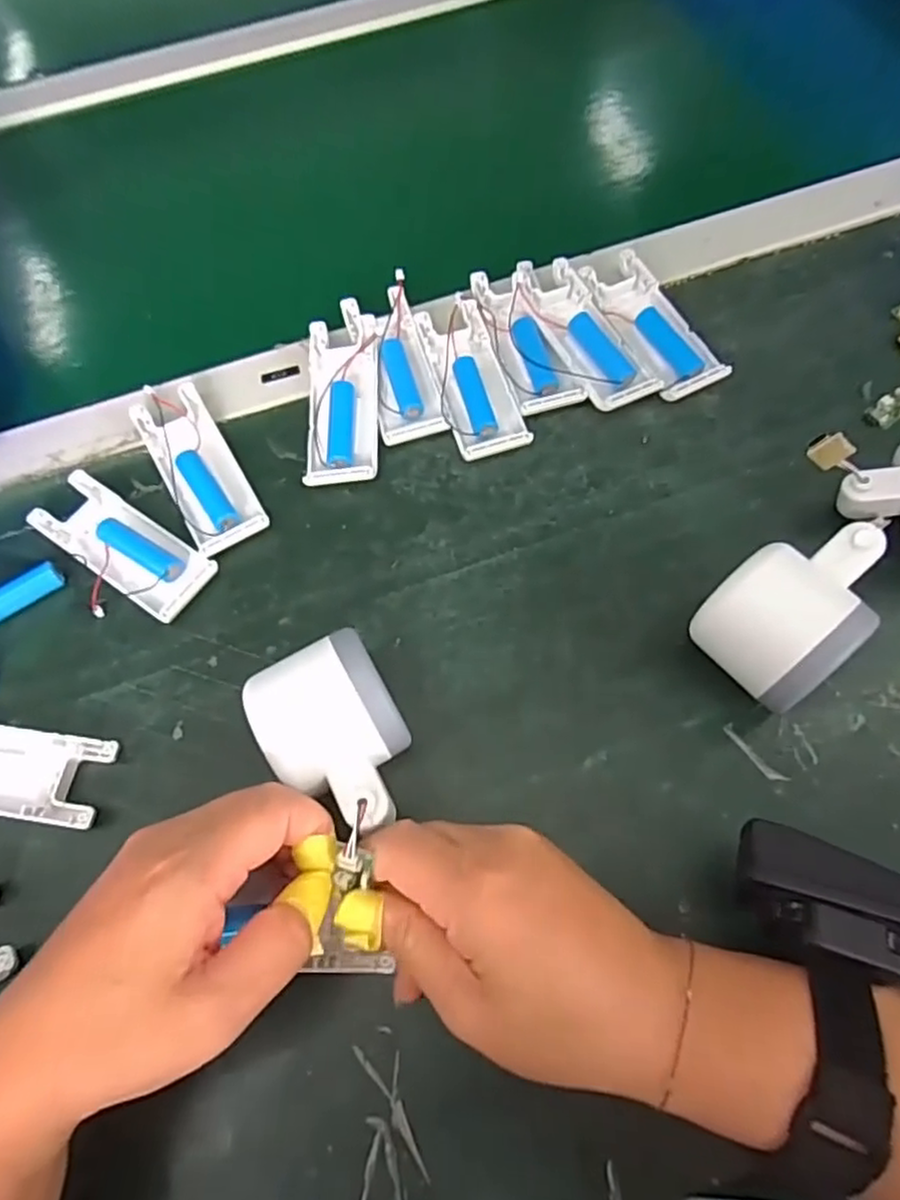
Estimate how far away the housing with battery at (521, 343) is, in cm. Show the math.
Endpoints: (482, 272), (547, 412)
Actual size ~ 9.0 cm
Size in the image = sqrt((547 - 482)**2 + (412 - 272)**2) = 154 px
Focal length ~ 680 px
Depth = focal length * actual size / size in the image = 680 * 9.0 / 154 = 39.7 cm
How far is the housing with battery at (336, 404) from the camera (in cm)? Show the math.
Endpoints: (348, 299), (339, 484)
Actual size ~ 10.7 cm
Size in the image = sqrt((348 - 339)**2 + (484 - 299)**2) = 185 px
Depth = focal length * actual size / size in the image = 680 * 10.7 / 185 = 39.3 cm
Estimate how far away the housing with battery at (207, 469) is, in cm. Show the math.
Endpoints: (145, 386), (234, 546)
Actual size ~ 10.1 cm
Size in the image = sqrt((234 - 145)**2 + (546 - 386)**2) = 183 px
Depth = focal length * actual size / size in the image = 680 * 10.1 / 183 = 37.5 cm
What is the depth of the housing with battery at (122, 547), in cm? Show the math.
Endpoints: (37, 508), (182, 612)
Actual size ~ 9.4 cm
Size in the image = sqrt((182 - 37)**2 + (612 - 508)**2) = 178 px
Depth = focal length * actual size / size in the image = 680 * 9.4 / 178 = 35.9 cm
